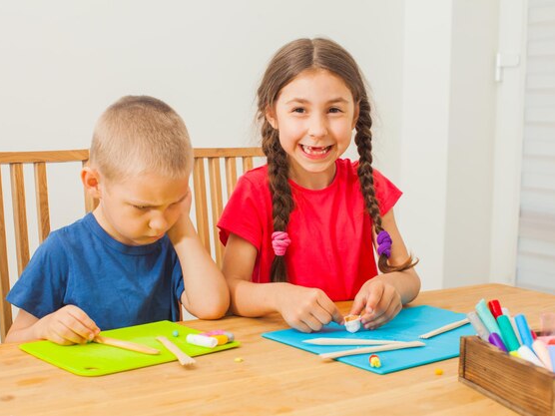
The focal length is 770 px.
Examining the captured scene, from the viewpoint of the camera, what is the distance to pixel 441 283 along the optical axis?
3167 millimetres

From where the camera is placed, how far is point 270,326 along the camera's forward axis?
122 centimetres

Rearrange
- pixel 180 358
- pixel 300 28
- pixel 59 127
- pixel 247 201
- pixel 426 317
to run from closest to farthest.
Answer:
pixel 180 358, pixel 426 317, pixel 247 201, pixel 59 127, pixel 300 28

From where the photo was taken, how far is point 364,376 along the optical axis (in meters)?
0.95

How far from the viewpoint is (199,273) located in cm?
135

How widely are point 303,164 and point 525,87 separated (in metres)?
1.89

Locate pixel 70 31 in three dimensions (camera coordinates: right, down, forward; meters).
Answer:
(-0.65, -0.55, 2.41)

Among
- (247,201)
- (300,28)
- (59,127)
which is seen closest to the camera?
(247,201)

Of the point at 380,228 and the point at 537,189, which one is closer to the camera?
the point at 380,228

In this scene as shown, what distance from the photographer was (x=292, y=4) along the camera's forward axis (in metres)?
2.94

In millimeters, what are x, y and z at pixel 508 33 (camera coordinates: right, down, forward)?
(940, -711, 3137)

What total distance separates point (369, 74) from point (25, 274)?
218 cm

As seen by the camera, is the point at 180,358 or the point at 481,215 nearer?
the point at 180,358

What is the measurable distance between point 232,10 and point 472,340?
2.10m

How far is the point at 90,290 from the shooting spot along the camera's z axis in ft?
4.31

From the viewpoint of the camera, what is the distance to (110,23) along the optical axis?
2486 mm

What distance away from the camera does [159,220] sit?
4.03 ft

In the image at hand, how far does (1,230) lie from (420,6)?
2263mm

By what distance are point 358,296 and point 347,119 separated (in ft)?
1.31

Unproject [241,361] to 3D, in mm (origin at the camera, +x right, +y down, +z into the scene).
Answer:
(-48, 201, 1006)

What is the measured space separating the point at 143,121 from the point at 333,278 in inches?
20.8

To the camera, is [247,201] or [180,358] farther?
[247,201]

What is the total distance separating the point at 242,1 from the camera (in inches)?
110
